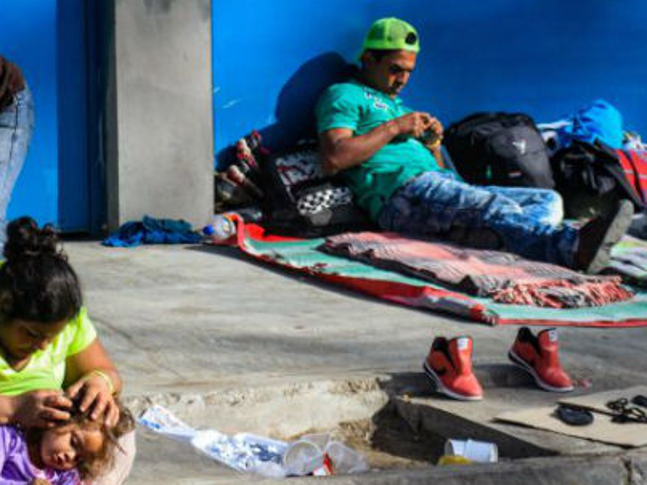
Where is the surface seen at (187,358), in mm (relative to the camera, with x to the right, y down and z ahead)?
(-529, 451, 5076)

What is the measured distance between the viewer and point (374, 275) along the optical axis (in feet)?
22.2

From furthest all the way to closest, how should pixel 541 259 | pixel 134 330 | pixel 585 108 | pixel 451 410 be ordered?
pixel 585 108 → pixel 541 259 → pixel 134 330 → pixel 451 410

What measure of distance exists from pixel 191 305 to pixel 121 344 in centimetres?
84

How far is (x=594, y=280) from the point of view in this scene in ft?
22.2

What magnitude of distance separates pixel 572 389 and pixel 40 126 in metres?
3.89

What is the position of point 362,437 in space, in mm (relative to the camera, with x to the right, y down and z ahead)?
(134, 679, 4581)

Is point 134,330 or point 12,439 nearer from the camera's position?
point 12,439

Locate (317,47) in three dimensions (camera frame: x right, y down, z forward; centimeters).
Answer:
(-4, -125, 842)

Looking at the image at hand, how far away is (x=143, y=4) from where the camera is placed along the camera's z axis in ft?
24.9

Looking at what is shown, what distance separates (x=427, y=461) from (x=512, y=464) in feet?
1.80

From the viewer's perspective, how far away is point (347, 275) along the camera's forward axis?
22.0 feet

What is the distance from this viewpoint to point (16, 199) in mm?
7491

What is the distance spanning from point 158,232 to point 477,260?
6.22 feet

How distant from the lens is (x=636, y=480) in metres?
3.97

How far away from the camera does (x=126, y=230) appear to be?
299 inches

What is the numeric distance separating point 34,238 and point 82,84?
4743 mm

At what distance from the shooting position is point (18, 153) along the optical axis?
16.5 ft

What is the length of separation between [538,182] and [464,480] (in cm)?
482

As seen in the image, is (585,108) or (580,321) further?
(585,108)

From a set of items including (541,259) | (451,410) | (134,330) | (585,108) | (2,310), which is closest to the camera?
(2,310)

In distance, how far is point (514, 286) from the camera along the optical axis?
652 centimetres

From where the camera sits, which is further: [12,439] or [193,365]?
[193,365]
